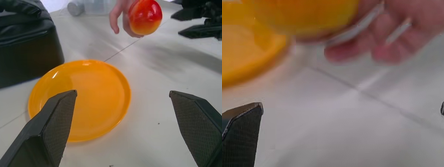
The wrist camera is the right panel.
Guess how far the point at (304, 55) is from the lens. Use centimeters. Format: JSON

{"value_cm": 30.0}

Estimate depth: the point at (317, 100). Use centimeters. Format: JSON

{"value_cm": 24.2}

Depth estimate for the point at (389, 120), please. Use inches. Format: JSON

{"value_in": 8.8}

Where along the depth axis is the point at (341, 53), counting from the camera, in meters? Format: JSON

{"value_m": 0.182}

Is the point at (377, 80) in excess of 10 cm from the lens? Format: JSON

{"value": true}

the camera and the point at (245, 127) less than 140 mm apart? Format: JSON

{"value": true}

